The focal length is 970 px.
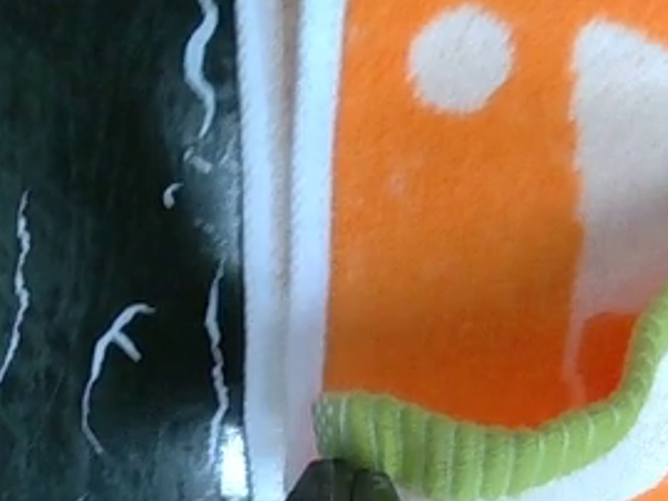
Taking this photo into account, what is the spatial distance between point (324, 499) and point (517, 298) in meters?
0.069

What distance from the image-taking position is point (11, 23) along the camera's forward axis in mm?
151

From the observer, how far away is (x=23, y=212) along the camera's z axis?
0.514 ft

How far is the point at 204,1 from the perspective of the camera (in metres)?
0.157

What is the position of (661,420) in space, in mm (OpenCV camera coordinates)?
(60, 31, 172)

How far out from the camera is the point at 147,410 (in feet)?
0.554

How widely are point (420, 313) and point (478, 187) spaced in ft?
0.079

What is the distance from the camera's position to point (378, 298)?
16.9 cm

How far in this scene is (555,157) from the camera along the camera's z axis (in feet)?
0.562

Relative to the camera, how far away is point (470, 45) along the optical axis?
6.43 inches

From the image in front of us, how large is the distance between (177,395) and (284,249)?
32 mm

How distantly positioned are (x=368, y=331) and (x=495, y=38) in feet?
0.175

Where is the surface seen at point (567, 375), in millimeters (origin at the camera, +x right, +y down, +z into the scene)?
(44, 23, 178)

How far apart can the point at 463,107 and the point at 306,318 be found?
0.044m

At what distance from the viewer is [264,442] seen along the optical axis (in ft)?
0.565

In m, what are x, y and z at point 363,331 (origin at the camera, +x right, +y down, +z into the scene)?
(0.005, 0.014, 0.170)

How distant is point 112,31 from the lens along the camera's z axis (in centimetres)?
15.4
